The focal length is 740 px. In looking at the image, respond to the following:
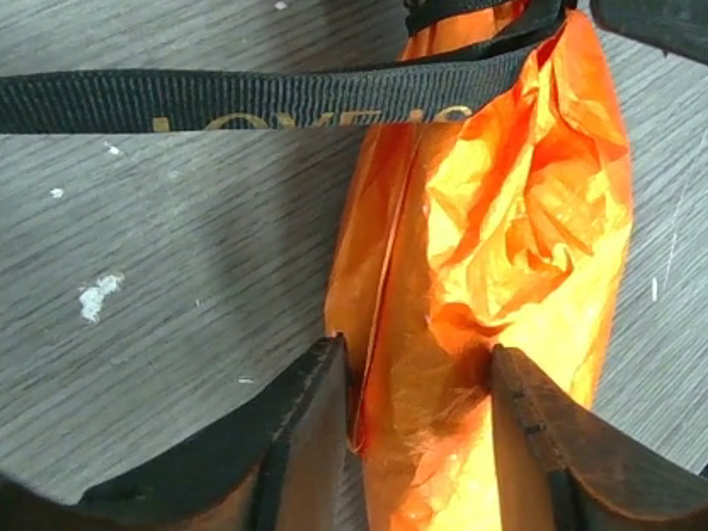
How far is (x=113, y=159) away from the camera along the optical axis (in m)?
0.140

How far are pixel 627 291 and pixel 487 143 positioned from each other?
133 millimetres

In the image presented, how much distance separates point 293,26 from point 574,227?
71 millimetres

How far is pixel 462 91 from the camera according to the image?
114 mm

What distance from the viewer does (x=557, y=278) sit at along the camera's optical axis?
13.8cm

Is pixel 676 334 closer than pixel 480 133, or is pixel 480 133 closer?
pixel 480 133

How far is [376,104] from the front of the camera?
0.109 m

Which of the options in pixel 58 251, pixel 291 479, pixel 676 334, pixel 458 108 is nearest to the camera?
pixel 291 479

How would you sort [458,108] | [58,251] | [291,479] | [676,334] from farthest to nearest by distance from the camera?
[676,334] > [58,251] > [458,108] > [291,479]

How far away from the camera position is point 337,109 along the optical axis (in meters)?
0.107

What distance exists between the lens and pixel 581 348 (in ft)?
0.478

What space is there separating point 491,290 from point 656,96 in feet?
0.445

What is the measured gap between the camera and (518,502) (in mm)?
103

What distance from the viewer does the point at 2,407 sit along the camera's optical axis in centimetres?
13.7

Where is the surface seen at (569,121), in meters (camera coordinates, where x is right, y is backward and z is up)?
(0.041, -0.137, 0.028)

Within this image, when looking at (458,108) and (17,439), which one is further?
(17,439)

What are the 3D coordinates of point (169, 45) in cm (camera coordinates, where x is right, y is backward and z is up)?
(-3.4, -14.2, 4.1)

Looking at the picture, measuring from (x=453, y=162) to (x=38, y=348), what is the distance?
0.269ft

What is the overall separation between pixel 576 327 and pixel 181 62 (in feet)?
0.303

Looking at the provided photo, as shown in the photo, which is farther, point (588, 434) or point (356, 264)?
point (356, 264)

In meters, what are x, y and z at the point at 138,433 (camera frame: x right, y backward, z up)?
(-0.043, -0.153, -0.034)

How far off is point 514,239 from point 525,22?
3.8cm

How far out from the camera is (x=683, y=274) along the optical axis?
0.847 feet
